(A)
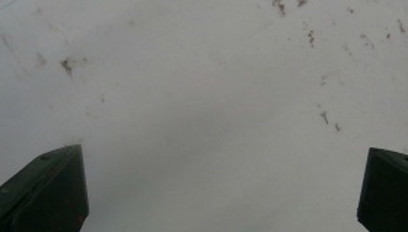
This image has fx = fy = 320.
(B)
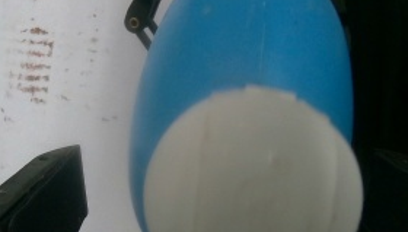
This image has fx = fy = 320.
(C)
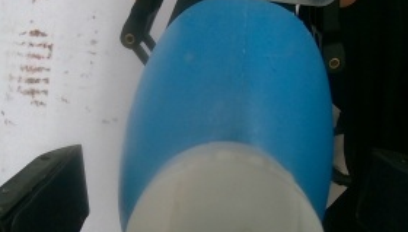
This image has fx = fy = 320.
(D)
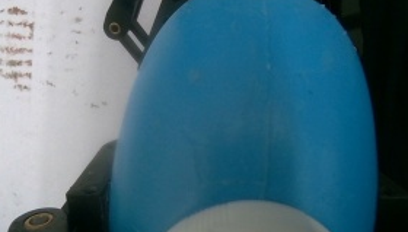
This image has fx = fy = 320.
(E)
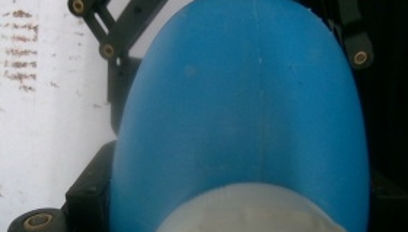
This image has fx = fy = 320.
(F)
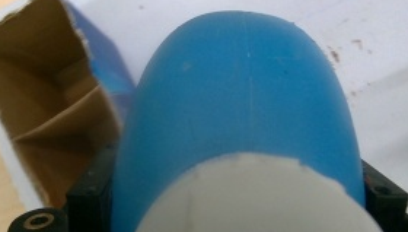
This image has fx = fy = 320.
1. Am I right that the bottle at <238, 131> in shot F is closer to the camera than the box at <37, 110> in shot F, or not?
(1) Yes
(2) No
(1) Yes
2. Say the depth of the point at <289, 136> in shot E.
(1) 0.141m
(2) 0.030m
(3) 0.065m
(3) 0.065m
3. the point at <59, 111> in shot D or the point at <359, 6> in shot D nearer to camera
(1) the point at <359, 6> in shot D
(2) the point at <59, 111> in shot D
(1) the point at <359, 6> in shot D
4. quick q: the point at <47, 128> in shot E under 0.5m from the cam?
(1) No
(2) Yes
(2) Yes
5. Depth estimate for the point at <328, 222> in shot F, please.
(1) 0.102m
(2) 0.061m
(2) 0.061m
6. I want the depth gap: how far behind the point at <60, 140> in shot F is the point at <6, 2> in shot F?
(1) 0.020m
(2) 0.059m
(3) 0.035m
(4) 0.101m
(4) 0.101m
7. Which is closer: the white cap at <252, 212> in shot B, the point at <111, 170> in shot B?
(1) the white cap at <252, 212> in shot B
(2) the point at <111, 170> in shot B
(1) the white cap at <252, 212> in shot B
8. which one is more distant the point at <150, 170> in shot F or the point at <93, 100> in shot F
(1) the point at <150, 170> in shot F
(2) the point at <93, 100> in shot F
(2) the point at <93, 100> in shot F
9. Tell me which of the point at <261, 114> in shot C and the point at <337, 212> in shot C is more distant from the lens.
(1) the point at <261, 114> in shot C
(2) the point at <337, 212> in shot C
(2) the point at <337, 212> in shot C
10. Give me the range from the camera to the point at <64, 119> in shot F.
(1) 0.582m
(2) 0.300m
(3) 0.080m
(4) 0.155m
(2) 0.300m
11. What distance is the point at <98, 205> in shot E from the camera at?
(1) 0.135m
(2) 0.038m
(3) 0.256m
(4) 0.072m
(4) 0.072m
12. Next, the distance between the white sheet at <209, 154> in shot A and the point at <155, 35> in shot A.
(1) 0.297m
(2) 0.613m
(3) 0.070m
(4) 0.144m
(3) 0.070m
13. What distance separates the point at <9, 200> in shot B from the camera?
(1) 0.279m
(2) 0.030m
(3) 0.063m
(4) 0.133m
(3) 0.063m
